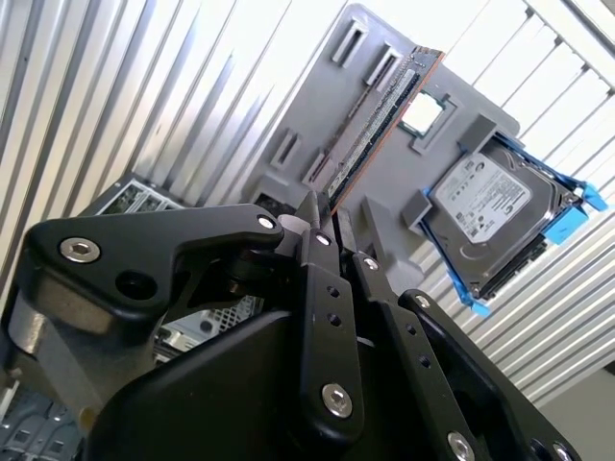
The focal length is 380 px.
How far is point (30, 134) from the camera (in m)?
0.38
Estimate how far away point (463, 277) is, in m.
0.31
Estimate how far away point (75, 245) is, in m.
0.07
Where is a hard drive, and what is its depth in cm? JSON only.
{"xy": [496, 201], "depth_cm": 31.0}
